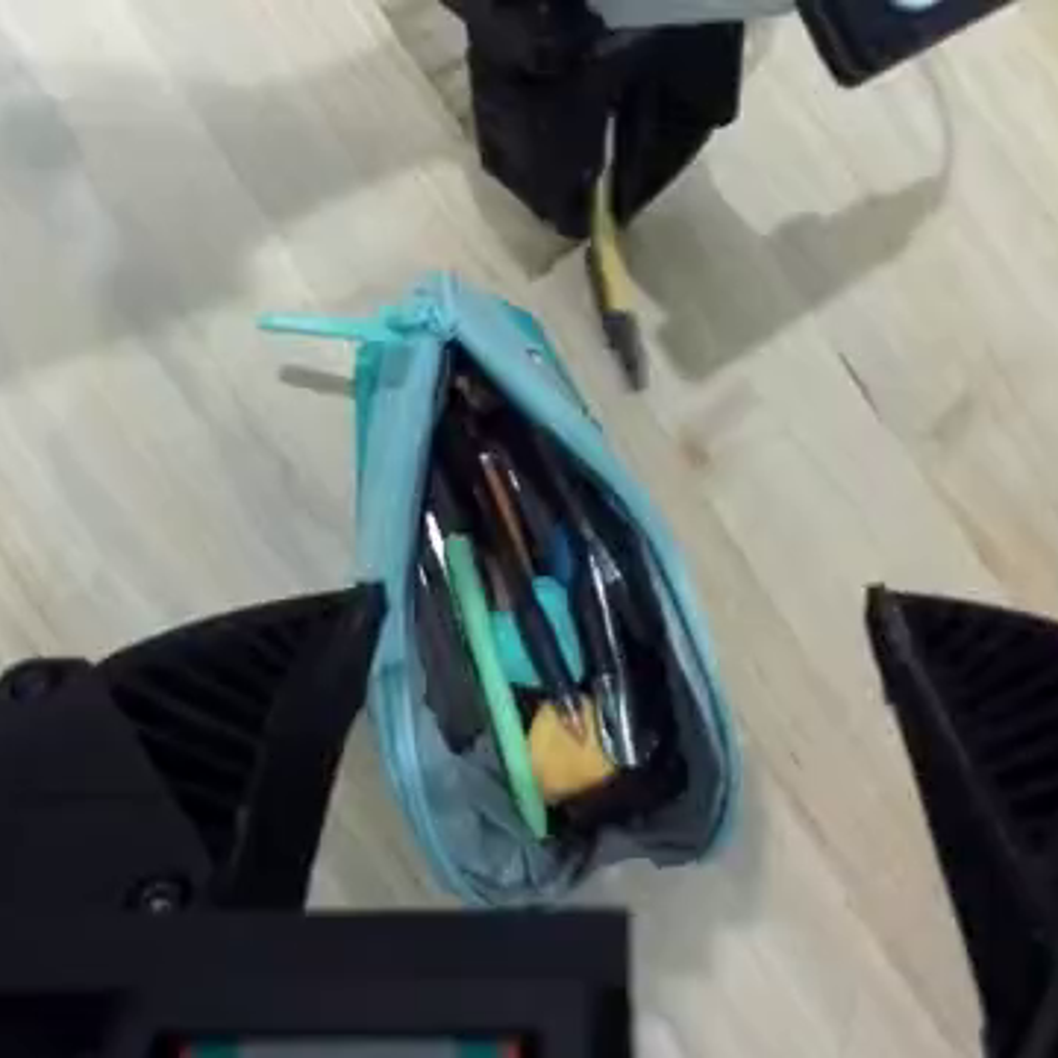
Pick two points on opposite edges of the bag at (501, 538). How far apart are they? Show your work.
Physical span ≈ 21.8 cm
Edge pixels: (431, 282), (593, 871)
Span in pixels = √((593 - 431)² + (871 - 282)²) = 611 px
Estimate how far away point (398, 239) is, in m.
0.45
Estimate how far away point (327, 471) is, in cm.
42.5
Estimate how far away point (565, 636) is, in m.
0.40
